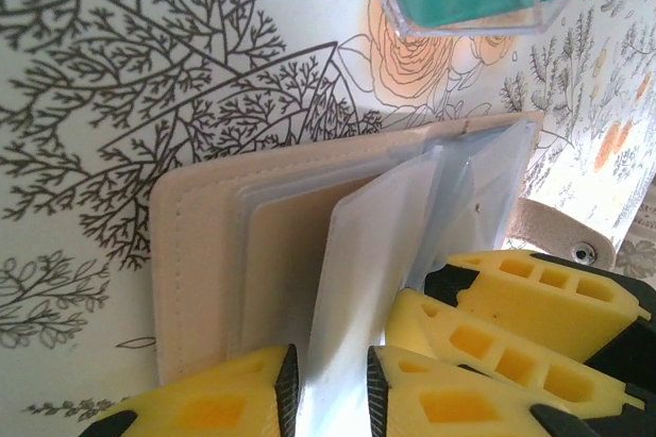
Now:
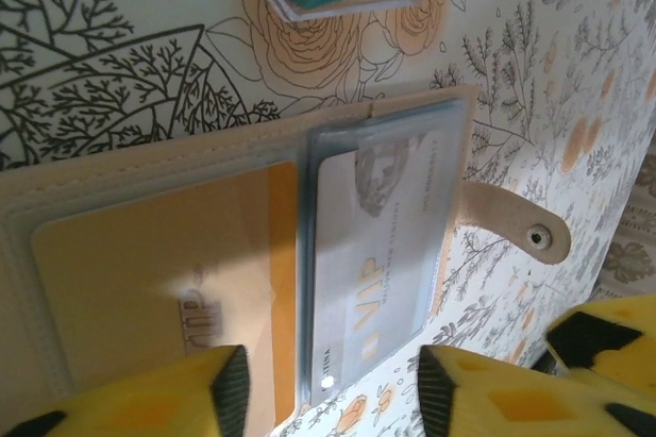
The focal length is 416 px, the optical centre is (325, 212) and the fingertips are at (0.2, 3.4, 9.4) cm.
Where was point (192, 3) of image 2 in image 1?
[331, 22]
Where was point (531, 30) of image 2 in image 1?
[587, 37]
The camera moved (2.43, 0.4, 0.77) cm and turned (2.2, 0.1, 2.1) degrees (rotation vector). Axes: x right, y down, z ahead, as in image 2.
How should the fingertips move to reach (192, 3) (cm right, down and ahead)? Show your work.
In image 1: (331, 22)
Lens distortion: small
Corrected for the turn = (331, 22) rotated by (-2.2, -0.1, -2.1) degrees = (324, 41)
Parallax in x = 324 - 192 = 132 px
Pixels from centre = 324 - 325 = -1 px
Depth = (focal length · move right - pixels from centre · move ahead) / parallax = (416 · 2.43 - (-1) · 0.77) / 132 = (1010.88 - (-0.77)) / 132 = 1011.65 / 132 = 7.7 cm
Right of the camera = (x - centre x) · depth / focal length = (192 - 325) · 7.7 / 416 = -2.5 cm
Down from the camera = (y - centre y) · depth / focal length = (3 - 212) · 7.7 / 416 = -3.9 cm
From the fingertips = (right, down, depth) - fingertips = (-2.5, -3.9, 7.7) - (0.2, 3.4, 9.4) = (-2.7, -7.3, -1.7) cm
Between the fingers? no
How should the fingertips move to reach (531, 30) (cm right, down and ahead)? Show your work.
In image 1: (587, 37)
Lens distortion: small
Corrected for the turn = (587, 37) rotated by (-2.2, -0.1, -2.1) degrees = (576, 46)
Parallax in x = 576 - 531 = 45 px
Pixels from centre = 576 - 325 = 251 px
Depth = (focal length · move right - pixels from centre · move ahead) / parallax = (416 · 2.43 - 251 · 0.77) / 45 = (1010.88 - 193.27) / 45 = 817.61 / 45 = 18.2 cm
Right of the camera ≈ 9.1 cm
Down from the camera ≈ -8.1 cm
From the fingertips = (right, down, depth) - fingertips = (9.1, -8.1, 18.2) - (0.2, 3.4, 9.4) = (8.9, -11.5, 8.8) cm
Between the fingers? no
